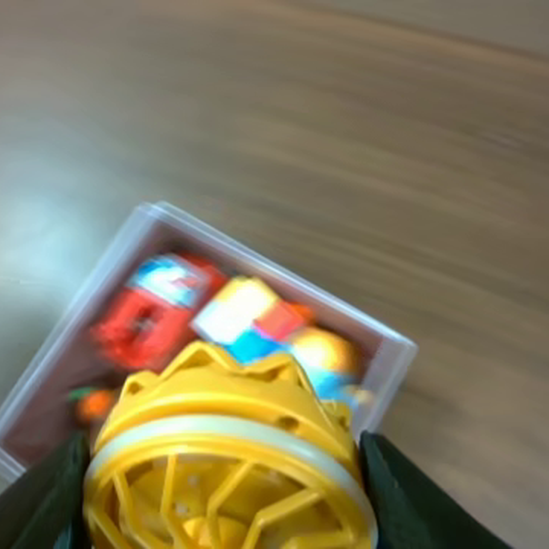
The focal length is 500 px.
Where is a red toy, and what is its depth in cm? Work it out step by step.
Position in the image: (142, 330)
Edge pixels: (119, 363), (200, 258)
Size in the image = √((200 − 119)² + (363 − 258)²) = 133 px
Real size ≈ 9.8 cm
Depth = focal length × real size ÷ size in the image = 500 × 9.8 ÷ 133 = 36.8 cm
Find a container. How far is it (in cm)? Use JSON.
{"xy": [20, 427], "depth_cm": 36.1}
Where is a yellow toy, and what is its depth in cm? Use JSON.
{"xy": [224, 467], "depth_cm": 7.7}
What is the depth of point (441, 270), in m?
0.397
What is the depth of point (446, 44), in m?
0.465
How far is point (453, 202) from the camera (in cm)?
41.5
